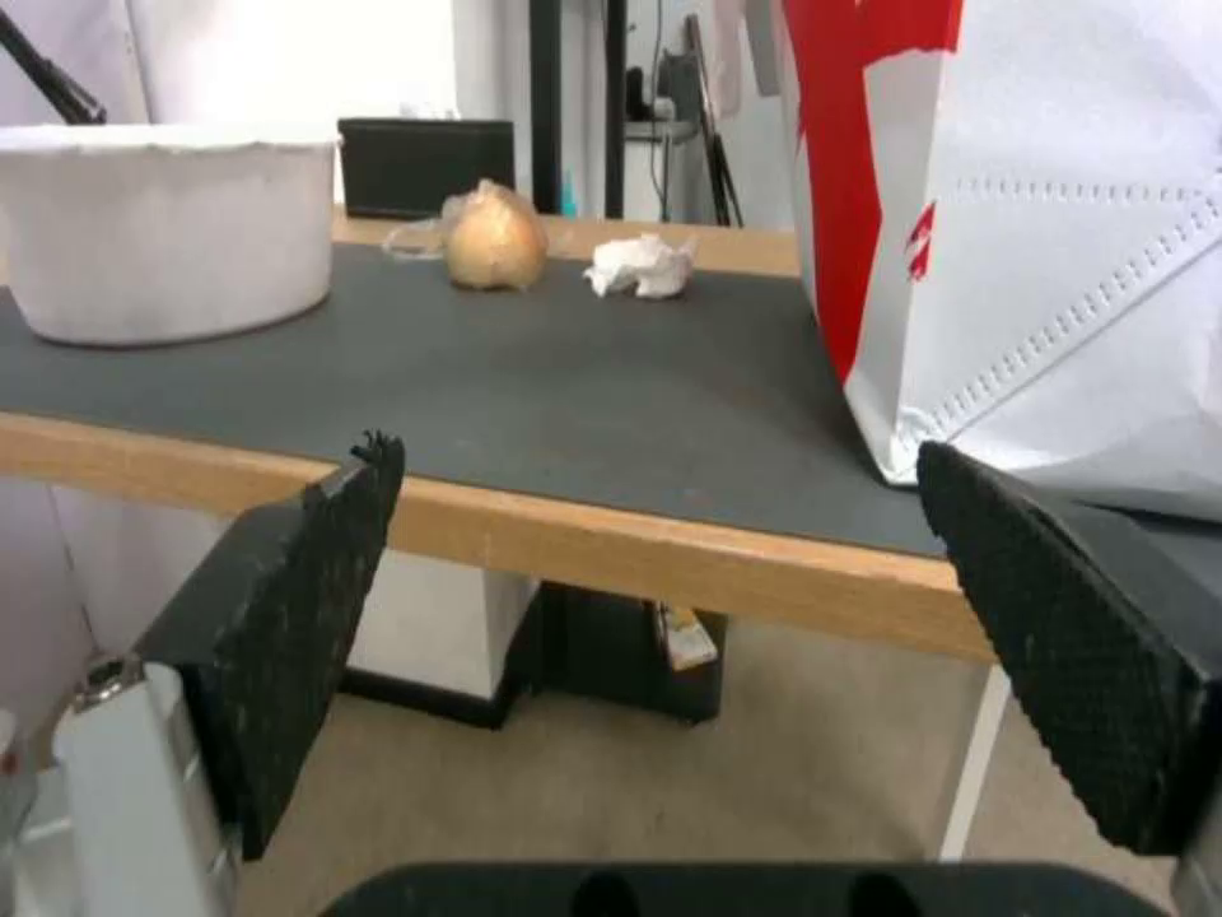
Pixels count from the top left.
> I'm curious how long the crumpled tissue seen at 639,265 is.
9.3 cm
